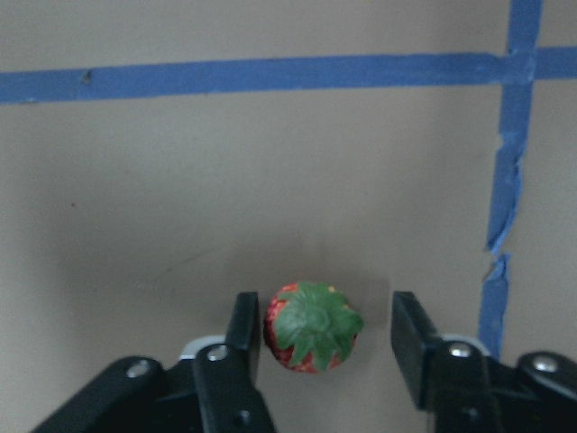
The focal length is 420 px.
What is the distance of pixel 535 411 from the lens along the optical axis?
96 mm

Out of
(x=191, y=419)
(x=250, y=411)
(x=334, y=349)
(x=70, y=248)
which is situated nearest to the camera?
(x=250, y=411)

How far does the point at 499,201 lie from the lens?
0.145m

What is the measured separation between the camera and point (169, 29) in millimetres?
131

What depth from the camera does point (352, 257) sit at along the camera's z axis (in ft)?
0.496

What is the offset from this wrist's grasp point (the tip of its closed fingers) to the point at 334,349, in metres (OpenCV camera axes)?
(0.000, 0.003, -0.029)

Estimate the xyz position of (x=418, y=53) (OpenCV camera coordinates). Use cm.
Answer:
(3.9, -5.1, 13.2)

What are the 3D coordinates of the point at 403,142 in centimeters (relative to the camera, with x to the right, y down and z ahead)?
(3.6, -2.4, 14.0)

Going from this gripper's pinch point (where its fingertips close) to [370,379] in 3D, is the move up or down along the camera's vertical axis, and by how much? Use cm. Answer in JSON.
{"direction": "down", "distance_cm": 2.6}

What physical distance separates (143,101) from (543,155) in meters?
0.133

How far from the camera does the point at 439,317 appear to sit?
157 millimetres

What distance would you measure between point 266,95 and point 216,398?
0.091 meters

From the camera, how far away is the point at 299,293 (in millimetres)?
136

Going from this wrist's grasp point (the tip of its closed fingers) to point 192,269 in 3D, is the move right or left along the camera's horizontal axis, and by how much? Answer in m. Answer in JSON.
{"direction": "left", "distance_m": 0.049}

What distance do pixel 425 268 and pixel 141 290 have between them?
0.104 m

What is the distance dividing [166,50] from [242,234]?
65 mm

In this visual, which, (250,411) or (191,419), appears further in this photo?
(191,419)

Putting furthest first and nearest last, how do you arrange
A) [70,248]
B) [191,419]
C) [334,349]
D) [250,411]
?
[70,248] > [334,349] > [191,419] > [250,411]

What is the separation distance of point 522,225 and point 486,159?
0.028m

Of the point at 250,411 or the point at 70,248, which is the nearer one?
the point at 250,411

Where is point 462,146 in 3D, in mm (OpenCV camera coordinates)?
(55, -23, 140)

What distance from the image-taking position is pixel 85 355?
0.163 metres

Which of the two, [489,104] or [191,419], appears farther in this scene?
[489,104]

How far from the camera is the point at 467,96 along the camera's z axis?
0.445ft

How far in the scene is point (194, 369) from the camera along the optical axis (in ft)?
0.343

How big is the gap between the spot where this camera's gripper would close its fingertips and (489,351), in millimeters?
63

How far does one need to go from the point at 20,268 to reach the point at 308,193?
0.358ft
